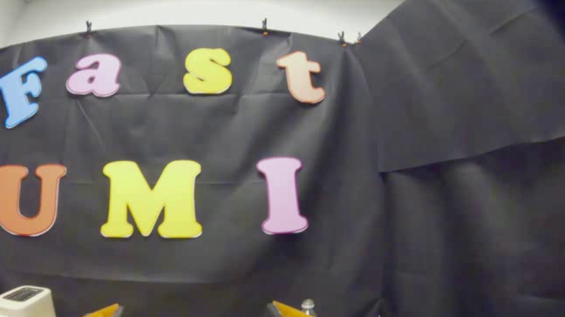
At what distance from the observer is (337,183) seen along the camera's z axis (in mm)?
1094

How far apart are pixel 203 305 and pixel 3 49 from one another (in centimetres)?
161.3

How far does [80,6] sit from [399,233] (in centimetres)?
241.5

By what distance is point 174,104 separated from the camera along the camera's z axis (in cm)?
102.6

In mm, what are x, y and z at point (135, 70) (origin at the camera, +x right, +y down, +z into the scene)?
(-583, -455, 1024)

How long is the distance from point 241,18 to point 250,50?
40.1 cm

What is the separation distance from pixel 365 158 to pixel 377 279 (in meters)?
0.548

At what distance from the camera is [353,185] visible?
1099 millimetres

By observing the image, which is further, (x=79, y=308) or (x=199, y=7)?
(x=199, y=7)

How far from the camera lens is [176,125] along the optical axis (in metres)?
1.003

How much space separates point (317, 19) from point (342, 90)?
2.998 ft

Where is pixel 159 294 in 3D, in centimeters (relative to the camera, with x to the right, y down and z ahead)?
(-39.2, 52.2, 76.8)

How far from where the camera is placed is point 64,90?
86.3 cm

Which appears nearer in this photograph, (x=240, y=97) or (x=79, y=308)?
(x=79, y=308)

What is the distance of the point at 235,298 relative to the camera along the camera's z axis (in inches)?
33.57

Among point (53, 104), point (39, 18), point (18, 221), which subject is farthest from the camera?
point (39, 18)

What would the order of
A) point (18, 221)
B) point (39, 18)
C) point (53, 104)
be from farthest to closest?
point (39, 18) → point (53, 104) → point (18, 221)

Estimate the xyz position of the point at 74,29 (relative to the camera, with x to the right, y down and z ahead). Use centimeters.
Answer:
(-114.4, -99.6, 120.5)

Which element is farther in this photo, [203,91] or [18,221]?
[203,91]

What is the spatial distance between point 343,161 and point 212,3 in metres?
1.519

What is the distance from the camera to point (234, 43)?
1223 millimetres

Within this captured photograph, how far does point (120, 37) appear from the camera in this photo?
106.3 centimetres

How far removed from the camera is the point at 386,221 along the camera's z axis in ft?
3.496
